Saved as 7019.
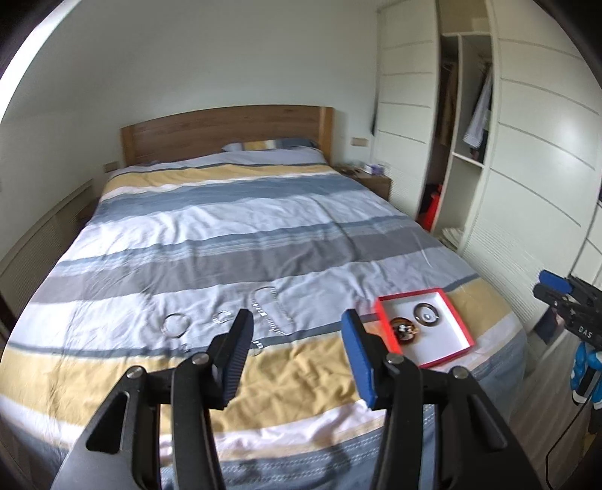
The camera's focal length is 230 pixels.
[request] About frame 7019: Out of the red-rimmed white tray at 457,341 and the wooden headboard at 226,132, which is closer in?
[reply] The nearer one is the red-rimmed white tray.
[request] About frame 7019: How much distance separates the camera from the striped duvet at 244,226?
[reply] Close to 86 cm.
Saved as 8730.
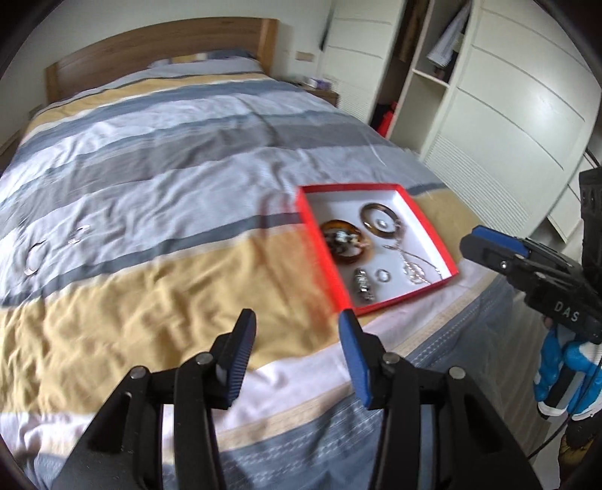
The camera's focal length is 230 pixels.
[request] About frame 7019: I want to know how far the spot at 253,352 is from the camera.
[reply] 44 cm from the camera.
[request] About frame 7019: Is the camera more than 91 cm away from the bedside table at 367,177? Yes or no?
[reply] yes
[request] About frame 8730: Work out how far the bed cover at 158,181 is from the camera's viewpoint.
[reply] Close to 35 cm.
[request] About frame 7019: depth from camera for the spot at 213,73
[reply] 135 cm.
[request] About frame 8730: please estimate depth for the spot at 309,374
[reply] It's about 20 cm away.
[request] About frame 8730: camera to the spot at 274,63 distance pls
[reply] Estimated at 144 cm.
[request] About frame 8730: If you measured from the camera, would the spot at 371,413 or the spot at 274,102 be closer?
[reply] The spot at 371,413 is nearer the lens.
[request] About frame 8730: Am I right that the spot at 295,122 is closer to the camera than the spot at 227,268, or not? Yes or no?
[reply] no
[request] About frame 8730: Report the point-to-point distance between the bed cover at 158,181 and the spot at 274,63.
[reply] Best guess: 182 cm.
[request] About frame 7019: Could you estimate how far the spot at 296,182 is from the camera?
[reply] About 133 cm.
